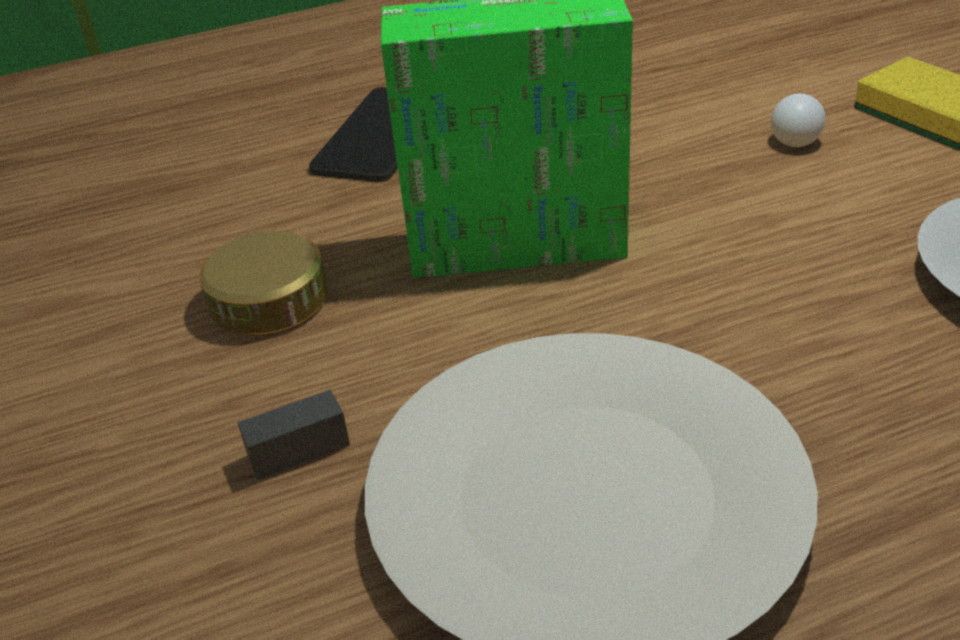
**Question:** How wide is the can at column 263, row 282, for grasping purposes? [cm] Digits only.
**Answer:** 8.1

**Question:** Judging by the image, how wide do you think the ball at column 798, row 120 is? [cm] Digits only.
**Answer:** 4.1

**Question:** How far back from the lens is the can at column 263, row 282? [cm] Digits only.
**Answer:** 69.8

**Question:** distance from camera to the ball at column 798, row 120? [cm] Digits only.
**Answer:** 82.8

**Question:** depth of the phone at column 361, row 144
[cm] Digits only.
**Answer:** 89.6

